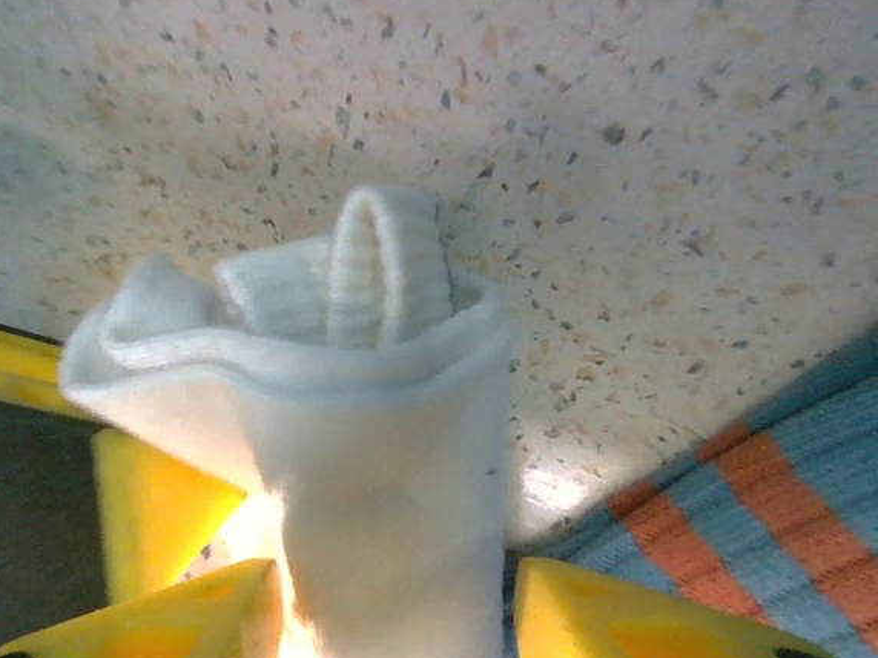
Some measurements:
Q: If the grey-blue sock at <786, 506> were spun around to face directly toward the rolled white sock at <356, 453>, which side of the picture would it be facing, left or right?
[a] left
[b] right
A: [a]
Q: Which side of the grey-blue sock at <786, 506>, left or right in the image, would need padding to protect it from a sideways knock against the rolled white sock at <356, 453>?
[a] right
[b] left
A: [b]
